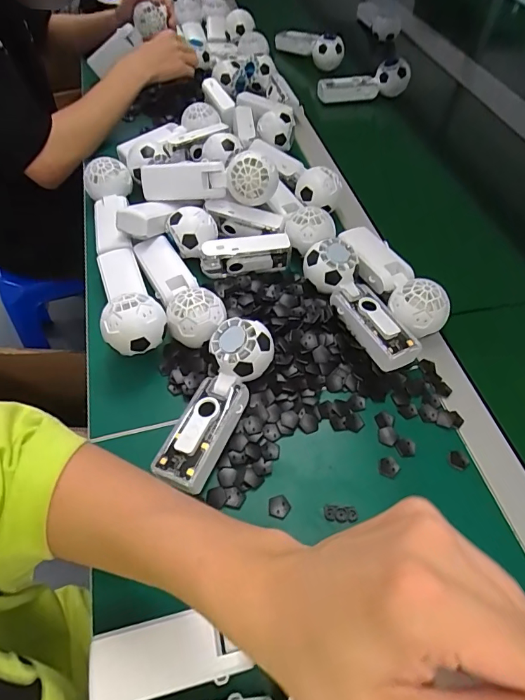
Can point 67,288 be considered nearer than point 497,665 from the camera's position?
No

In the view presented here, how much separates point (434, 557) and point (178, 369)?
0.350 m

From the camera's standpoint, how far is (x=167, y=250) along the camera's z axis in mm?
535

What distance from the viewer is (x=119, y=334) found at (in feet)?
1.399

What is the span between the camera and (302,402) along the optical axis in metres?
0.445

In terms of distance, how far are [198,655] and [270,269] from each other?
39.9 centimetres

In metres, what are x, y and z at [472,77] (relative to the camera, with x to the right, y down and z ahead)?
(0.724, -0.939, 1.475)

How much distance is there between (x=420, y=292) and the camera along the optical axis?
0.456 metres

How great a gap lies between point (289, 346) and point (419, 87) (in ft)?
3.767

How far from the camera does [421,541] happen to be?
6.16 inches

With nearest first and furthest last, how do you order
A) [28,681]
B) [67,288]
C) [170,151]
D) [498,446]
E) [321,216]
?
1. [28,681]
2. [498,446]
3. [321,216]
4. [170,151]
5. [67,288]

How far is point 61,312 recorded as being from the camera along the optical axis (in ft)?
4.663

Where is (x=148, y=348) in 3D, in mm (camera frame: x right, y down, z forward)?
(-115, -1, 442)

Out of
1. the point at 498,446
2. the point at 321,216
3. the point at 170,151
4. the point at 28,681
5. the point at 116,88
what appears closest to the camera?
the point at 28,681

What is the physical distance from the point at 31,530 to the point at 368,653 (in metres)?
0.224

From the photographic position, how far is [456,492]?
1.307ft

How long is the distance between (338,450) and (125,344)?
0.231m

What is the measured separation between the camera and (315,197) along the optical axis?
0.565 m

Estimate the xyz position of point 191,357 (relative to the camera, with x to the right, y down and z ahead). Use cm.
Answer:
(-7.7, 0.8, 47.8)

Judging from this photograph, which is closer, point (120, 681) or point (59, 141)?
point (120, 681)

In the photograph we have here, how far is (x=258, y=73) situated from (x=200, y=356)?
58.5 centimetres

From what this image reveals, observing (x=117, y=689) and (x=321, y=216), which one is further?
(x=321, y=216)

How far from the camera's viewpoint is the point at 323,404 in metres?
0.444
